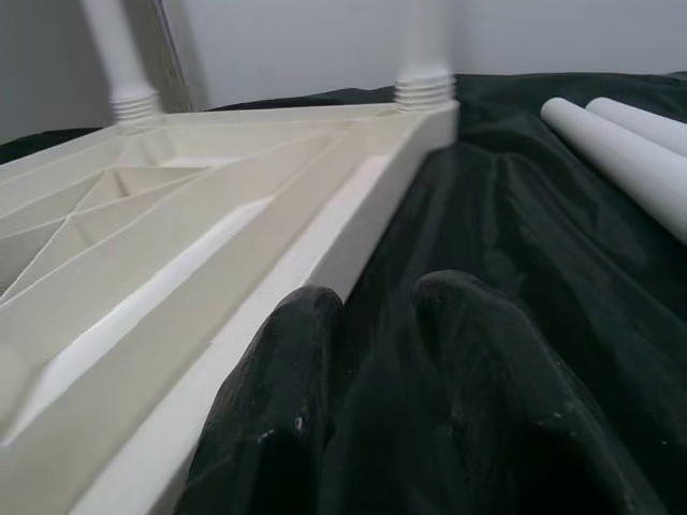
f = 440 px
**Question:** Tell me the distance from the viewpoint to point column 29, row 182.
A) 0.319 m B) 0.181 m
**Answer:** A

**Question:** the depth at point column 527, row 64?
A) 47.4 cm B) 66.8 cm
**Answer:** A

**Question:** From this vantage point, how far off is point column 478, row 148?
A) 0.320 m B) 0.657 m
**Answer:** A

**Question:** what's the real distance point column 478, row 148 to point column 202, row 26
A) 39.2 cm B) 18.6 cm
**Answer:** A

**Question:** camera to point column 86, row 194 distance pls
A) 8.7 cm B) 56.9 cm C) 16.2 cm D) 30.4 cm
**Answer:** D

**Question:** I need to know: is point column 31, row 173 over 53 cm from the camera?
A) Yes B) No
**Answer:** B

